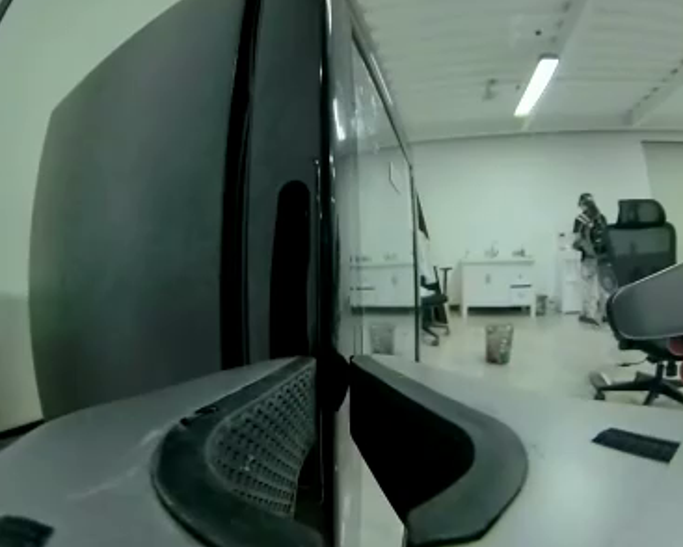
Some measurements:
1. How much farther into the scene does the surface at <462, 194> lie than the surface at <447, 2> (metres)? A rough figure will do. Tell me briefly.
Something like 2.1 m.
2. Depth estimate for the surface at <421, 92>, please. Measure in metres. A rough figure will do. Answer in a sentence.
Its depth is about 3.3 m.
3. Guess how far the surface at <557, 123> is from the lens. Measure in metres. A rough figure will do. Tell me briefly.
About 3.4 m.
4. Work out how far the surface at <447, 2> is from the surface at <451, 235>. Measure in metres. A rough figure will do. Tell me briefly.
Close to 2.9 m.
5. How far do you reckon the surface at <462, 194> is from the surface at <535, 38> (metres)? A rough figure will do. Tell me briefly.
Straight line: 2.2 m.
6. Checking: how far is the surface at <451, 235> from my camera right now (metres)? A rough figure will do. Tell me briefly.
3.9 m, roughly.
